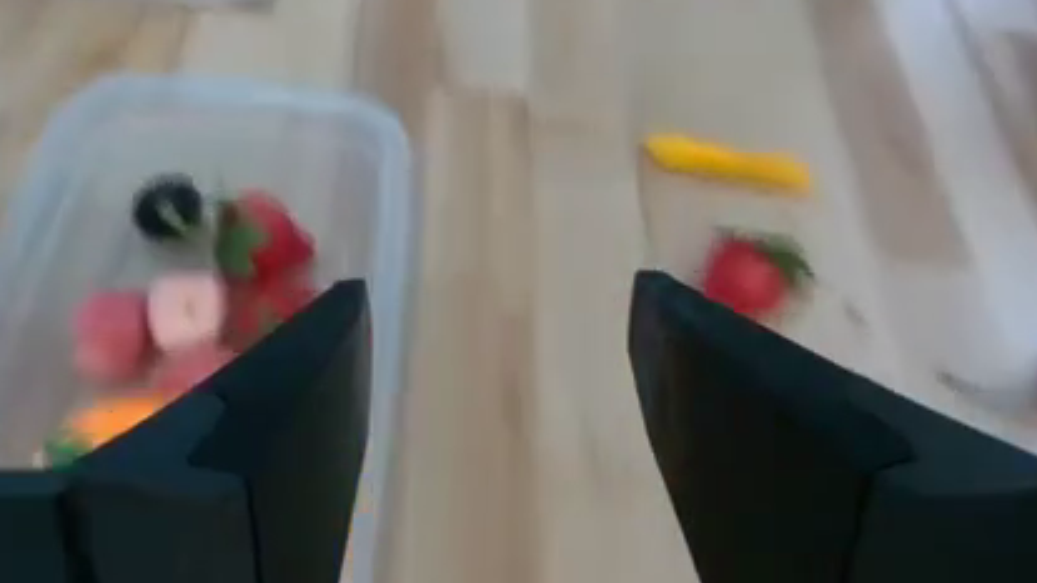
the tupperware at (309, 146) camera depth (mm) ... 338
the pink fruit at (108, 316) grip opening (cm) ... 2
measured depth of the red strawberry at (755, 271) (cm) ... 28
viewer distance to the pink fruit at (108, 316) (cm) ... 26
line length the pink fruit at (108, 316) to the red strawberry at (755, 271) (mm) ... 219
